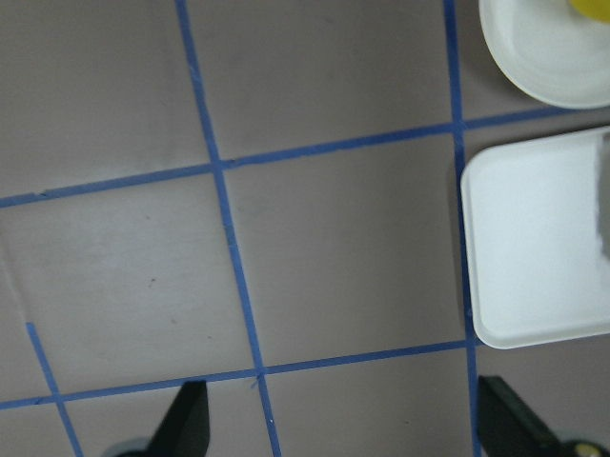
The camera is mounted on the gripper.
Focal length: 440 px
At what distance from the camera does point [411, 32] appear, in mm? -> The camera is 407 mm from point [411, 32].
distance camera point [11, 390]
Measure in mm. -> Estimated at 525 mm.
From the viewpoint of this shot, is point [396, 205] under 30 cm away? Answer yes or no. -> no
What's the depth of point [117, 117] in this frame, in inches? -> Close to 17 in.
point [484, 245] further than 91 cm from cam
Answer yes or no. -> no
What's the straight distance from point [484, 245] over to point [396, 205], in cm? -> That's roughly 10 cm.
